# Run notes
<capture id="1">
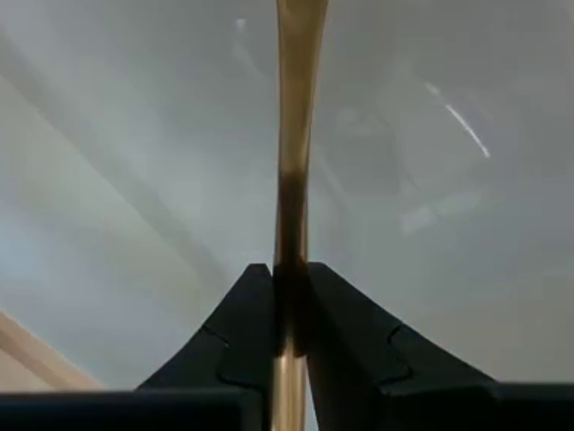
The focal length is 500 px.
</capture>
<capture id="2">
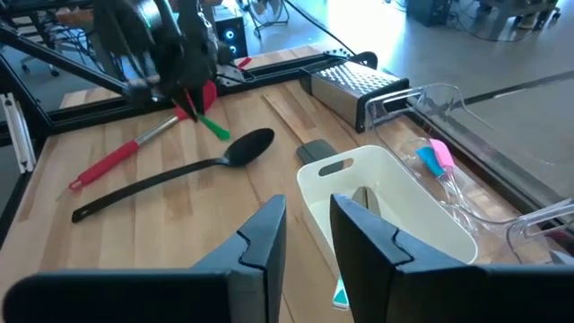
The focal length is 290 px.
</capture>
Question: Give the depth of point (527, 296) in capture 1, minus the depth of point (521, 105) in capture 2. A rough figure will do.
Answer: -190 centimeters

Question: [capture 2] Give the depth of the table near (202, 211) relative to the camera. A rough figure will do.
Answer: about 45 centimeters

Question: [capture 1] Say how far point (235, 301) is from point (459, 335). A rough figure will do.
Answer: about 12 centimeters

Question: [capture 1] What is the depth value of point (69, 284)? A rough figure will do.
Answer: about 18 centimeters

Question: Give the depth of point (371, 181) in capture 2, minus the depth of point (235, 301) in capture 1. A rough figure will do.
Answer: 37 centimeters

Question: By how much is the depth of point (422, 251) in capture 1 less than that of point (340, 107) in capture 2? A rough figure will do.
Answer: 44 centimeters

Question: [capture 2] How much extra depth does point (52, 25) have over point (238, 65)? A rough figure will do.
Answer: about 63 centimeters

